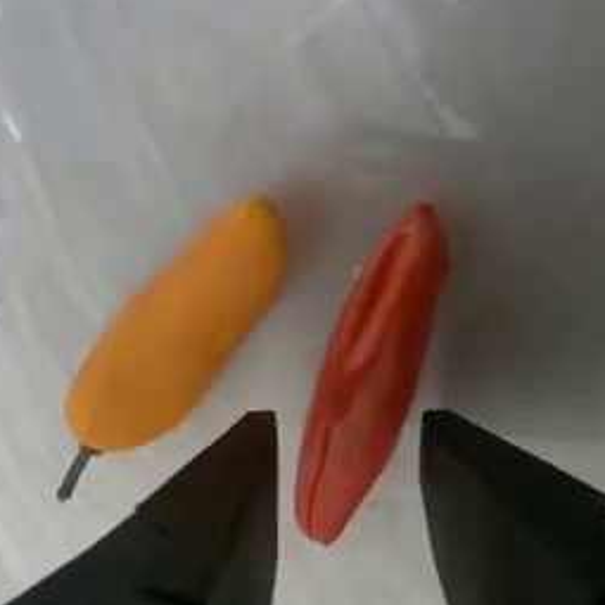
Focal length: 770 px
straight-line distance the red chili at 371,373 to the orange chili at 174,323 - 3 cm
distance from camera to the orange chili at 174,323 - 11 cm
